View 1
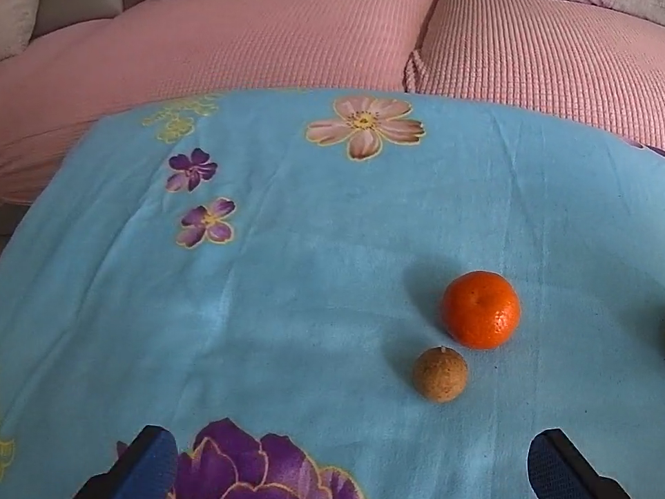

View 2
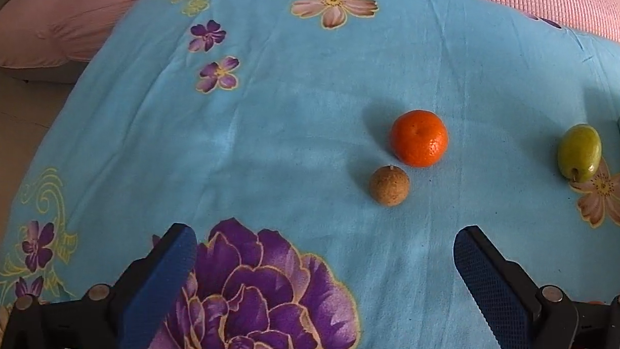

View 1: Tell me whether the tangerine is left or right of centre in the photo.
Right

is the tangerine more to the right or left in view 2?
Right

